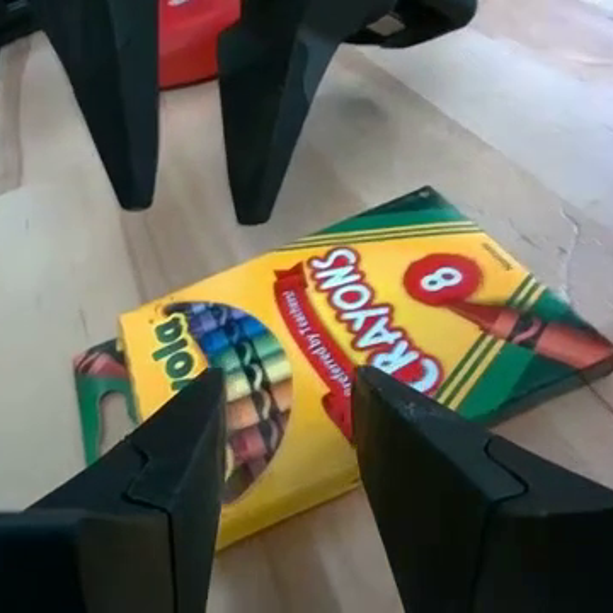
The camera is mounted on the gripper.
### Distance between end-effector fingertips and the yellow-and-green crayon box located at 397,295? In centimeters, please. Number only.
4.3

